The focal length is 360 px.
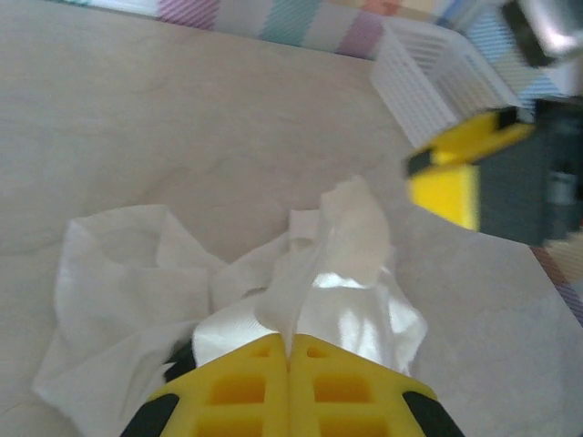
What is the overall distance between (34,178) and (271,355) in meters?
0.348

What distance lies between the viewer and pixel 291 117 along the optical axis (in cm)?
53.3

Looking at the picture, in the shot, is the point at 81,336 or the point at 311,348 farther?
the point at 81,336

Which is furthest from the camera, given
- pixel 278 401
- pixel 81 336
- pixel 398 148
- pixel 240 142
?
pixel 398 148

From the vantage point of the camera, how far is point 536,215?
16.7cm

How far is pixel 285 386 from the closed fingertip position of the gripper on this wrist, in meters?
0.028

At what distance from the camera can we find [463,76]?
73.9cm

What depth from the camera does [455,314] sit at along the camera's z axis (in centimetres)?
47.1

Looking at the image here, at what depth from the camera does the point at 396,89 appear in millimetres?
621

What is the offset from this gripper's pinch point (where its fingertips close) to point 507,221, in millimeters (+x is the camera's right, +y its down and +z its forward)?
(107, -34, 80)

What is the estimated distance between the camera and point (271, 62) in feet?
1.911

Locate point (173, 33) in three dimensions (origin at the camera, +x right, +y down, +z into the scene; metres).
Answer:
(-0.164, -0.272, 0.517)

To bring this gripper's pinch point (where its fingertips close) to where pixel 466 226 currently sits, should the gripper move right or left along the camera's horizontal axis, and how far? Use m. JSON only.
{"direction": "right", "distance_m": 0.091}

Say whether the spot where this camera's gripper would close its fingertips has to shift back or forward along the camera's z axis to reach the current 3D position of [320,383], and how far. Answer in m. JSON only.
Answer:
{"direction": "back", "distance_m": 0.023}

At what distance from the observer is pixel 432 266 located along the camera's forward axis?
0.500m

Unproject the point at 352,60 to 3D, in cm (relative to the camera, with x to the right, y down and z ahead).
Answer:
(12.9, -31.3, 70.1)

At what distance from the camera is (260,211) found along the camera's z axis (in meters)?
0.421

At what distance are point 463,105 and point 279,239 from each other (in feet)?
1.886

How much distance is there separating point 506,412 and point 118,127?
563 millimetres

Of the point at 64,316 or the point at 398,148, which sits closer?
the point at 64,316

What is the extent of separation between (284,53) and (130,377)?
0.552 metres

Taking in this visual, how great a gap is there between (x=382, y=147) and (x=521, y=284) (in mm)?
314

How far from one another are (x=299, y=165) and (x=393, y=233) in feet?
0.535

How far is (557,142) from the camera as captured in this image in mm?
156

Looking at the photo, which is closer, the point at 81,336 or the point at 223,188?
the point at 81,336

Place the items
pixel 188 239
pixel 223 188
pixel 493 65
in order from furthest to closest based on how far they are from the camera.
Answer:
pixel 493 65
pixel 223 188
pixel 188 239

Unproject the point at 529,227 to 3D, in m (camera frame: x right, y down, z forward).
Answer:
(0.117, 0.004, 0.170)
